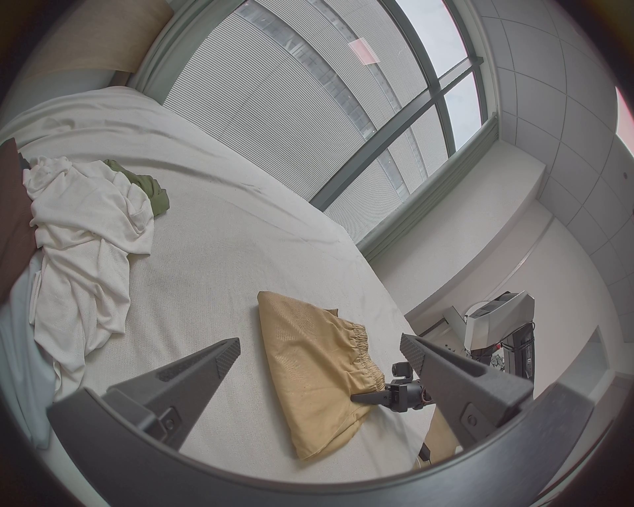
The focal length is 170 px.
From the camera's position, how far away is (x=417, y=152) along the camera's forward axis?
1.34m

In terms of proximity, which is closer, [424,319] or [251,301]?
[251,301]

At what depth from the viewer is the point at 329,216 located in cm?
152.8

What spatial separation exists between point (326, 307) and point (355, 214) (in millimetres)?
1329

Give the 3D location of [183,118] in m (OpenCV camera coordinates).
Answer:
(-0.688, -0.700, 0.590)

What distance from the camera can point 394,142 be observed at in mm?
1208

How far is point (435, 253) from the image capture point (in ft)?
5.54

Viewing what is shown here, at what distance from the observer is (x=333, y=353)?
29.9 cm

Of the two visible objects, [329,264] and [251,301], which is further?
[329,264]

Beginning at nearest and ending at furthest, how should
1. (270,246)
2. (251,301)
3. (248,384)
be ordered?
(248,384)
(251,301)
(270,246)

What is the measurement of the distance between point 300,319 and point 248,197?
444 mm

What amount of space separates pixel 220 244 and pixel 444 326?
259.4cm

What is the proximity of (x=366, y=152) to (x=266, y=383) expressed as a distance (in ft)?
5.00

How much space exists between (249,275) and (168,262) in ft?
0.49

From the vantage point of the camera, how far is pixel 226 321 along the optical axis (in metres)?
0.22

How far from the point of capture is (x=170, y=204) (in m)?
0.27

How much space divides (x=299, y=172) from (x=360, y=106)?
0.70 meters

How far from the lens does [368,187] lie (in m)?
1.45

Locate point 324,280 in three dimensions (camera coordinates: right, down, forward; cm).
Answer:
(2.7, 8.4, 54.4)

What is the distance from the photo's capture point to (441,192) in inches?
64.85

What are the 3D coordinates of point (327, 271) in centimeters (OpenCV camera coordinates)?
(4.1, 6.2, 61.3)

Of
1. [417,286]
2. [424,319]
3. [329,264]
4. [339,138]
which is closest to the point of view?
[329,264]

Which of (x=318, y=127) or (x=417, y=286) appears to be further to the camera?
(x=417, y=286)
